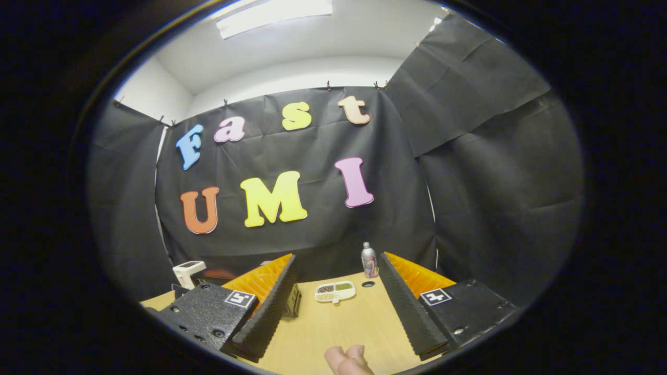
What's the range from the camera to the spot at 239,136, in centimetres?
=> about 84.5 cm
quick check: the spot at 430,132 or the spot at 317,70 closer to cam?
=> the spot at 430,132
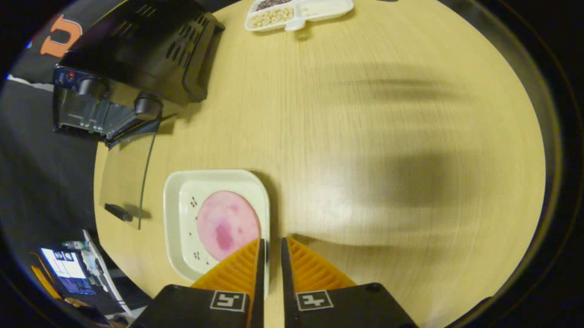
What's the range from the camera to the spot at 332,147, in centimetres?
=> about 15.5 cm
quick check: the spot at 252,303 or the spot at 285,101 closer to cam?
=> the spot at 252,303
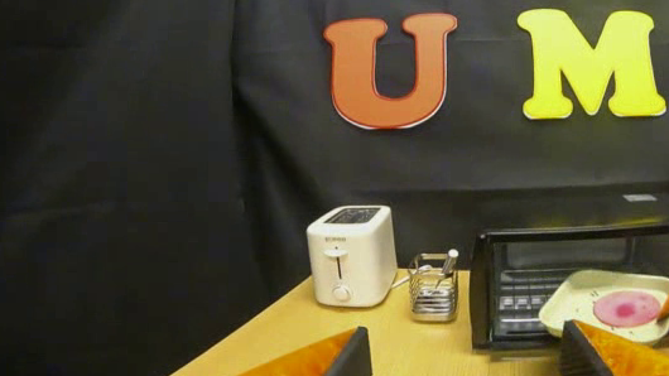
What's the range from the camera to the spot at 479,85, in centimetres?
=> about 78.4 cm
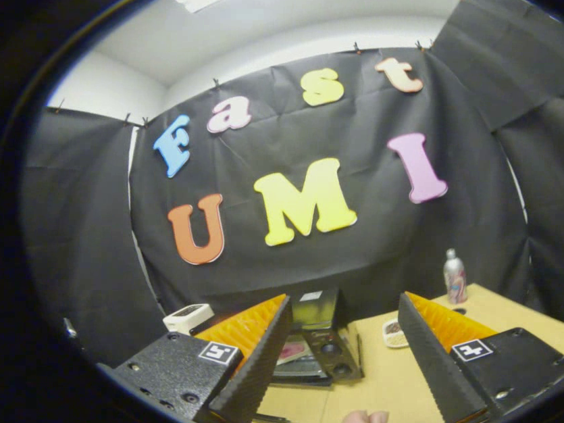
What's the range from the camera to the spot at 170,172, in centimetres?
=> about 88.6 cm
